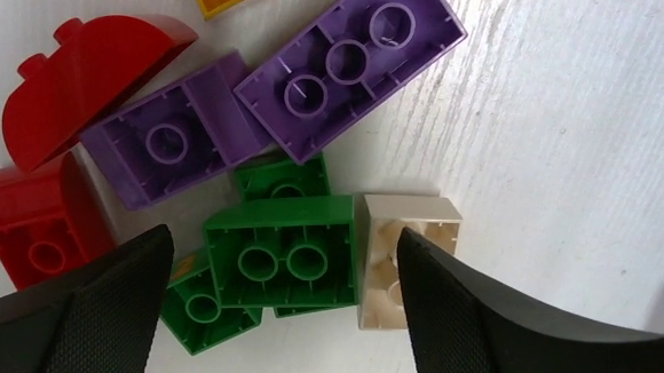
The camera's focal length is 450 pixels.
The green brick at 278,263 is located 9 mm from the end effector's fingertips.
